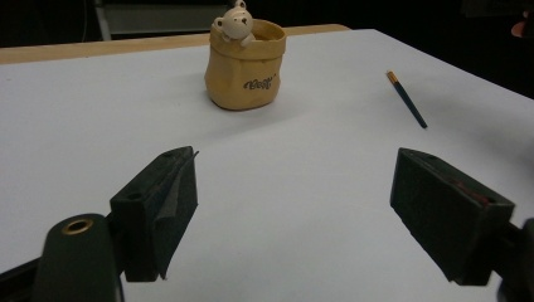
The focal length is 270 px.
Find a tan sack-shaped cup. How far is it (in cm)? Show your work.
Position in the image: (242, 78)
Opposite edges: (209, 59), (280, 69)
Size in pixels = √((280 − 209)² + (69 − 59)²) = 72 px
Physical size ≈ 7.5 cm
Distance = focal length × physical size / size in pixels = 270 × 7.5 / 72 = 28.1 cm
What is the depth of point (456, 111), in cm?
38.6
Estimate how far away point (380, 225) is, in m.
0.214
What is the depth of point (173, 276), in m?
0.162
